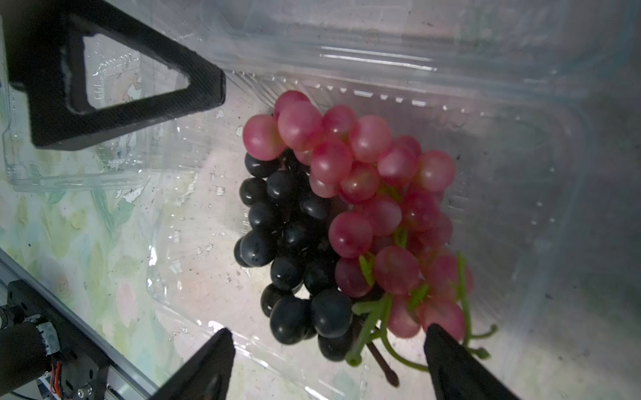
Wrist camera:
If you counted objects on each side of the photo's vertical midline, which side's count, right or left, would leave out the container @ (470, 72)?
Left
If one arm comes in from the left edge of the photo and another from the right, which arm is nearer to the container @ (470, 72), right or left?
Right
